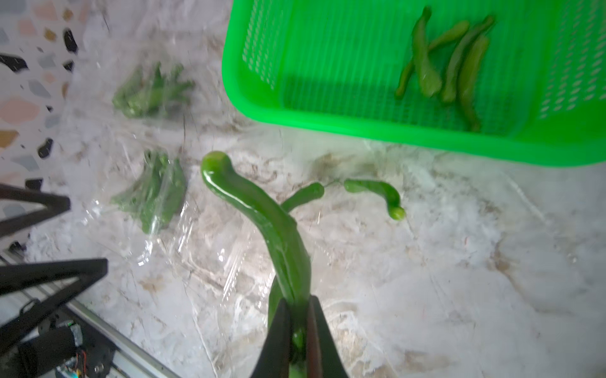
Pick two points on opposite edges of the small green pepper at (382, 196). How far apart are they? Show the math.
True size ≈ 6.8 cm
Edges: (355, 180), (403, 208)
Size in the image = √((403 − 355)² + (208 − 180)²) = 56 px
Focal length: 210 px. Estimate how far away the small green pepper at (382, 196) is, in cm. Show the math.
Depth = focal length × true size / size in the image = 210 × 6.8 / 56 = 25.5 cm
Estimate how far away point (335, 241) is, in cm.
29.2
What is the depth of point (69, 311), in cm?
41.9
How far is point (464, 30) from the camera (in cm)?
24.7
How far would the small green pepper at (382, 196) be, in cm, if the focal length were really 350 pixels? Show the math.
Depth = focal length × true size / size in the image = 350 × 6.8 / 56 = 42.5 cm
